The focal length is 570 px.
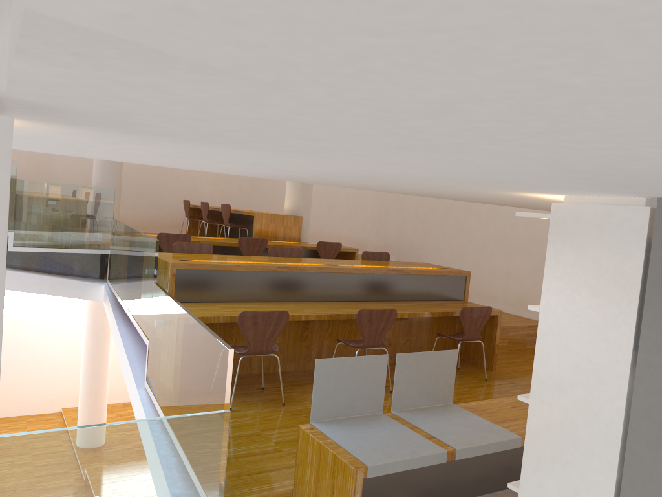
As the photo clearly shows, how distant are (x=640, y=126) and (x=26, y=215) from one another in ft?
23.3

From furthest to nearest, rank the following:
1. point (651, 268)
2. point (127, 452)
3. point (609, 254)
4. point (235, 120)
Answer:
point (127, 452) → point (609, 254) → point (651, 268) → point (235, 120)

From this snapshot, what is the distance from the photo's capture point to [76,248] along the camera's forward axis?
694cm

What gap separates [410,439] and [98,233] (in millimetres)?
5461

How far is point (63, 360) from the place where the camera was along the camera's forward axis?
34.3ft

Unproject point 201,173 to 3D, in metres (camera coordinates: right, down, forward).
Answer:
(-2.58, -1.49, 11.41)

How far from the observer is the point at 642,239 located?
1705 mm

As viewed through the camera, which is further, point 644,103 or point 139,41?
point 644,103

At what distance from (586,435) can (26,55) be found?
187cm

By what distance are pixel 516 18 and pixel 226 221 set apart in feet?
27.6

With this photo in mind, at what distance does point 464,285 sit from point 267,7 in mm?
5897

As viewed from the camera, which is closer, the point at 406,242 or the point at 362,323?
the point at 362,323

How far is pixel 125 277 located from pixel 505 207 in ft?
15.6

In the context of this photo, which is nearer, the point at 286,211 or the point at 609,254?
the point at 609,254

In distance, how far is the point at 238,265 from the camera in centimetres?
470

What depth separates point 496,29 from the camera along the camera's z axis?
0.36 meters

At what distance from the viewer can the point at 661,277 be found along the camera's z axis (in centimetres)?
165

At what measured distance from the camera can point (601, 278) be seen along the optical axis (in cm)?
181

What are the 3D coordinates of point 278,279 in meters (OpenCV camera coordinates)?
(-0.45, 0.27, 4.91)

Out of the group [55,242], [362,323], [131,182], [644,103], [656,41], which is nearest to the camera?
[656,41]

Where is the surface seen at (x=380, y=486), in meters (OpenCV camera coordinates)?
(0.27, 1.32, 3.18)

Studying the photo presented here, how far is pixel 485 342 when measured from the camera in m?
5.71

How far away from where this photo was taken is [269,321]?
401 centimetres
